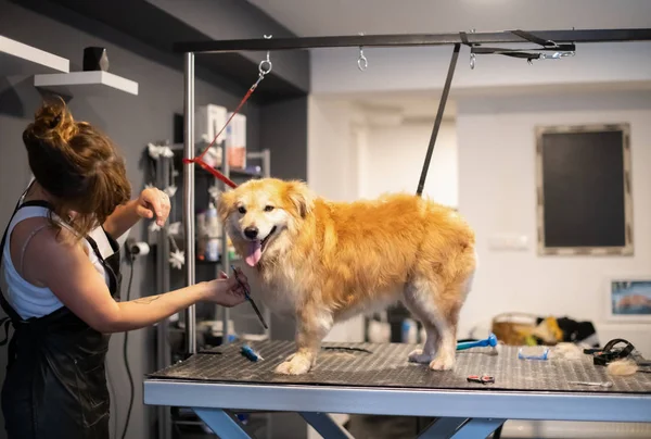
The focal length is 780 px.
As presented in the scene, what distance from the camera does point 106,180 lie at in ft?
5.70

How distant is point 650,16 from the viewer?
430cm

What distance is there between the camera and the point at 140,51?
374 centimetres

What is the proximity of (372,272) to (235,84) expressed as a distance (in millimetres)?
3056

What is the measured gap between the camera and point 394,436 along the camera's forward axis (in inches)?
210

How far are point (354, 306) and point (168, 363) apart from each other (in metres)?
1.89

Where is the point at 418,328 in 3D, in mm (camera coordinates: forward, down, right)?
(6660, 936, 796)

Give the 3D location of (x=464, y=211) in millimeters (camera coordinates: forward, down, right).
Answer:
(5598, -59, 1006)

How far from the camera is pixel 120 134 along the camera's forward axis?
11.6ft

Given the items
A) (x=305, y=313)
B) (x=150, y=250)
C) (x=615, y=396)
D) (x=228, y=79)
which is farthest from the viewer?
(x=228, y=79)

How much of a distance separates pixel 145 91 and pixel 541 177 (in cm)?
295

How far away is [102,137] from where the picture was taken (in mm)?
1780

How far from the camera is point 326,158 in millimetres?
5785

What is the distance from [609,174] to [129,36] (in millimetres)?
3421

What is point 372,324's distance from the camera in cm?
698

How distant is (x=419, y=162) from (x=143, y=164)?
4.97 m

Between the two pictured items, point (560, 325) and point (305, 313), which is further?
point (560, 325)

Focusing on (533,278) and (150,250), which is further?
(533,278)

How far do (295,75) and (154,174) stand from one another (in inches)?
57.3

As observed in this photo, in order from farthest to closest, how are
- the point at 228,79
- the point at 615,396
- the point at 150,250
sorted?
the point at 228,79
the point at 150,250
the point at 615,396

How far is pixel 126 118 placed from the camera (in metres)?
3.60

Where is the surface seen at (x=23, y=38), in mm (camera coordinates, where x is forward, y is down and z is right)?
(2867, -667, -1116)
